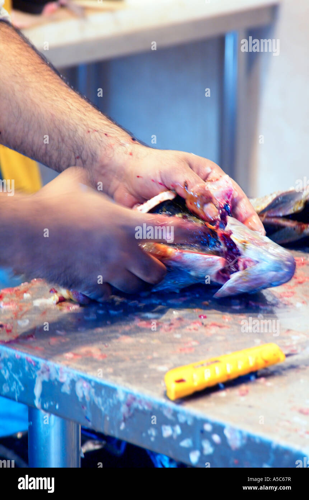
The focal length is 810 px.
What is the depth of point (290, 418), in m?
0.730
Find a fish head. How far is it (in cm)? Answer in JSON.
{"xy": [255, 261], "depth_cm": 96.3}
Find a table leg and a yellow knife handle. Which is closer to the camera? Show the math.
Table leg: at (52, 440), depth ≈ 85.8 cm
Yellow knife handle: at (220, 370), depth ≈ 77.7 cm
Depths: 77.7 < 85.8
Answer: yellow knife handle
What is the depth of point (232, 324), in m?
0.909
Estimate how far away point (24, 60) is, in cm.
125.4
